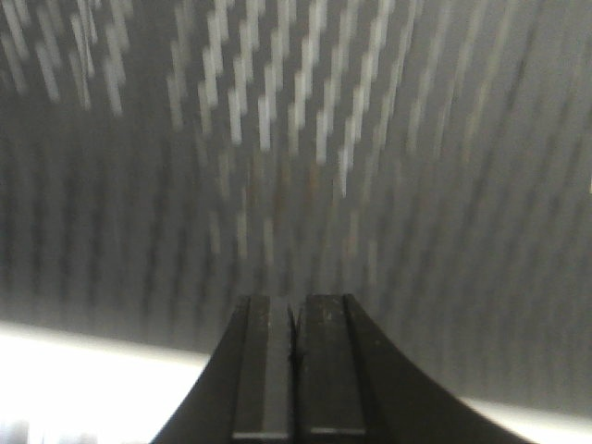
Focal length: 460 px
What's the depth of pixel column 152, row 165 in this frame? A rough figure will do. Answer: 25 centimetres
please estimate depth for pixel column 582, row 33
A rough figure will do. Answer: 24 centimetres
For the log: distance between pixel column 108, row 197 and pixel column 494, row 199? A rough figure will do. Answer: 22 centimetres
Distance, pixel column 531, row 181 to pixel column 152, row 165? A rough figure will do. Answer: 21 centimetres
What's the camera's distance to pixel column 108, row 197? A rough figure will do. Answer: 25 centimetres
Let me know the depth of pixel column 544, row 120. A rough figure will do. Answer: 25 centimetres
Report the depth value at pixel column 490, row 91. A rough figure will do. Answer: 25 centimetres
